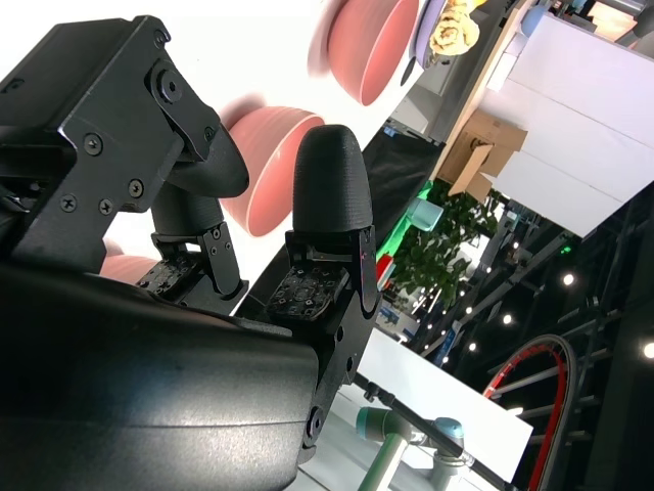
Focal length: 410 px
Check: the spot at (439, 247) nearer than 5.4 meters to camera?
yep
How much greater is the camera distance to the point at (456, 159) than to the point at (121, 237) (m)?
approx. 1.88 meters
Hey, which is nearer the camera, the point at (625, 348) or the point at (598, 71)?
the point at (598, 71)
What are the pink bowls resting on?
The pink bowls are on a white table.
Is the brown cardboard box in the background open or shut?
Open, with its flaps out
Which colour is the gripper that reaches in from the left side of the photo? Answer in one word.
Black
